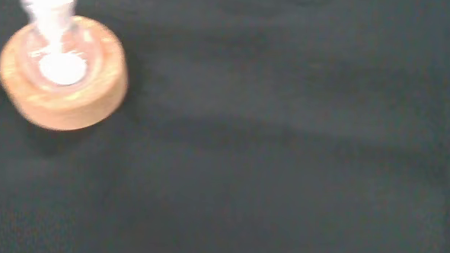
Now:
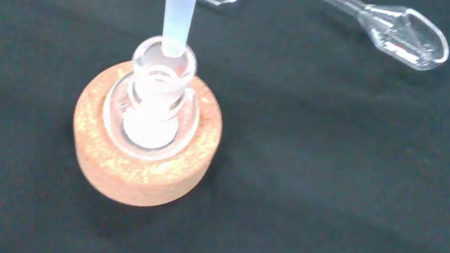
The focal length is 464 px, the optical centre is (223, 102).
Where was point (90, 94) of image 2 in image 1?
[9, 50]
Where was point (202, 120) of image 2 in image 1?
[105, 55]
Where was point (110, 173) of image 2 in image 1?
[35, 105]
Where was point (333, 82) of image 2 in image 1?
[230, 14]
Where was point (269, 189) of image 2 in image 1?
[176, 104]
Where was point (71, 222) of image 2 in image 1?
[18, 150]
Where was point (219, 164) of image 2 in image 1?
[134, 92]
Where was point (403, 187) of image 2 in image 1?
[290, 86]
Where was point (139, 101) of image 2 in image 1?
[43, 45]
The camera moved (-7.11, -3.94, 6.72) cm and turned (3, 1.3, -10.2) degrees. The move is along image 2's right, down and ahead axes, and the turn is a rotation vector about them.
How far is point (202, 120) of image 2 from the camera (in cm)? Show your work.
Match in image 1: (105, 55)
Lens distortion: small
Without the rotation = (105, 55) rotated by (-3, -1.3, 10.2) degrees = (102, 58)
Shift in x = 102 - 202 = -100 px
Pixels from centre = 102 - 223 = -121 px
Depth = (focal length × move right - pixels from centre × move ahead) / shift = (464 × (-7.11) - (-121) × 6.72) / (-100) = (-3299.04 - (-813.12)) / (-100) = -2485.92 / (-100) = 24.9 cm
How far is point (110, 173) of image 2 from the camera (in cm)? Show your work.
Match in image 1: (35, 105)
Lens distortion: small
Without the rotation = (35, 105) rotated by (-3, -1.3, 10.2) degrees = (23, 95)
Shift in x = 23 - 110 = -87 px
Pixels from centre = 23 - 223 = -200 px
Depth = (focal length × move right - pixels from centre × move ahead) / shift = (464 × (-7.11) - (-200) × 6.72) / (-87) = (-3299.04 - (-1344)) / (-87) = -1955.04 / (-87) = 22.5 cm
